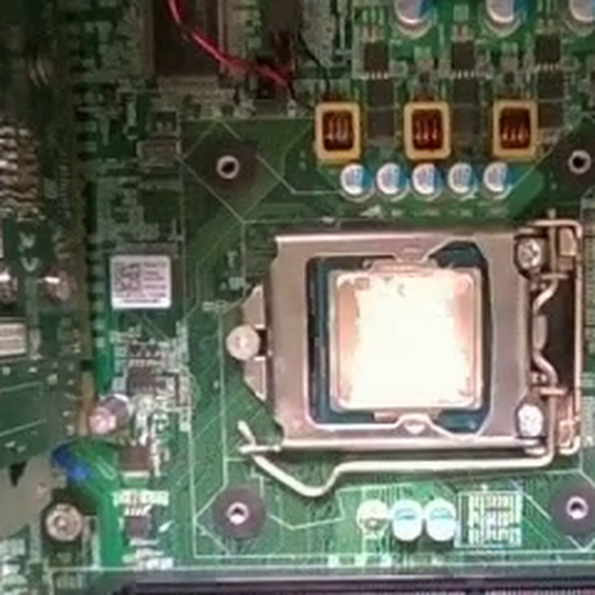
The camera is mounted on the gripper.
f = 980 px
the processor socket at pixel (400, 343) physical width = 2.0 in.
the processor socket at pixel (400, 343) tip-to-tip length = 2.9 in.
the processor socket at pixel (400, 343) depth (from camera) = 8.2 in.
